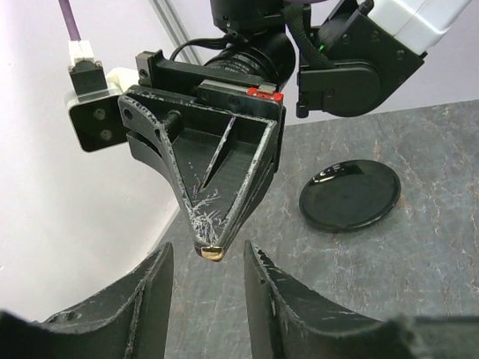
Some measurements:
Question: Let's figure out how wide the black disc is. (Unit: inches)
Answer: 5.9 inches

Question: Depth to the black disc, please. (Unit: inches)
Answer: 21.2 inches

